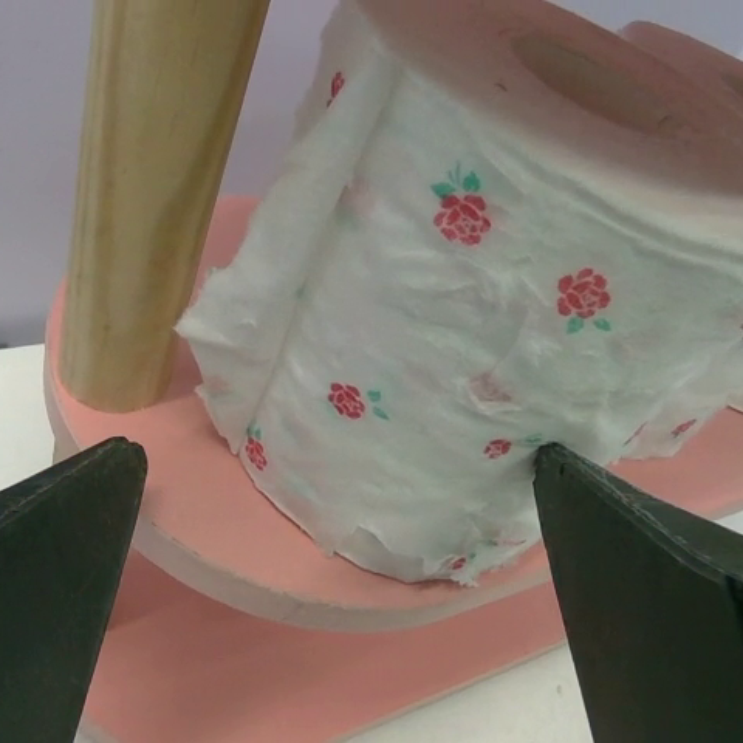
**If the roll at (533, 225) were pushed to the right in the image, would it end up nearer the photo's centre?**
no

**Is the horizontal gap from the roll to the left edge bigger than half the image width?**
yes

